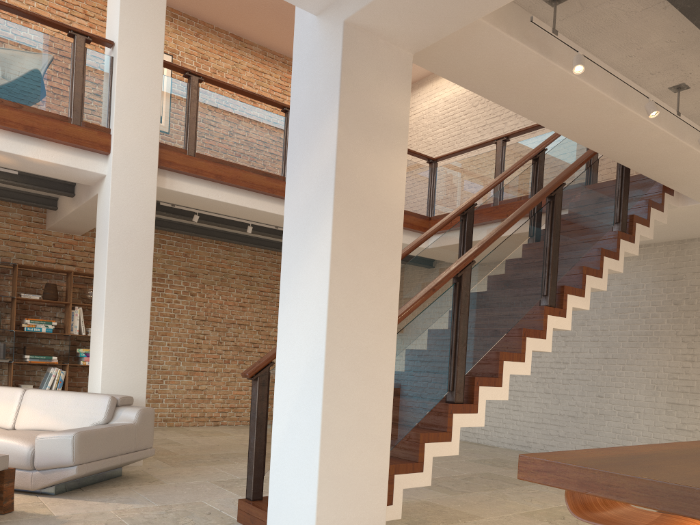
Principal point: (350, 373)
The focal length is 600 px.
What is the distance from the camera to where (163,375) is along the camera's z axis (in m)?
9.22

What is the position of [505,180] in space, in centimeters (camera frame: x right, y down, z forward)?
(195, -242, 749)

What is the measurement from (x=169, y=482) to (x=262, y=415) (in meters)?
1.70

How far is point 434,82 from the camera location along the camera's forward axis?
10577 mm

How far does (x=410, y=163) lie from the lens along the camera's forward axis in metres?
8.24

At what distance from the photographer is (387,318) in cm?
302

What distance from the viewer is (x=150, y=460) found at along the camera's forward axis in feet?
20.9

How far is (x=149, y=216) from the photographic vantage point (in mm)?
5965

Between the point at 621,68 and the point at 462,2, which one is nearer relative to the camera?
the point at 462,2

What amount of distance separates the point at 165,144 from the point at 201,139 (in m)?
0.44

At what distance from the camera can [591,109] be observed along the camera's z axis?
12.5 feet

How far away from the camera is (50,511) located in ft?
13.7

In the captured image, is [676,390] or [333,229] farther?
[676,390]

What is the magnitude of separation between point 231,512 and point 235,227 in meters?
4.78

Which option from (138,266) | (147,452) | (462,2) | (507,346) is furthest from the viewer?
(138,266)

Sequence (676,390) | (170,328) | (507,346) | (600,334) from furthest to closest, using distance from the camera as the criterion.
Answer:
(170,328)
(600,334)
(676,390)
(507,346)

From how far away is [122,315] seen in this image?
5852 mm

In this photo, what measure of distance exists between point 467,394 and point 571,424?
15.2ft

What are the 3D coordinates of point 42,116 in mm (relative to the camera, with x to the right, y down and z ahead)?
(-2785, -2324, 5389)

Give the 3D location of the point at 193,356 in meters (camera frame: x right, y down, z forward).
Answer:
(-2.49, -0.27, 9.50)

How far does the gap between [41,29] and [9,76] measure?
3519 millimetres

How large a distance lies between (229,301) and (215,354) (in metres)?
0.91

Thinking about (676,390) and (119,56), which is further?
(676,390)
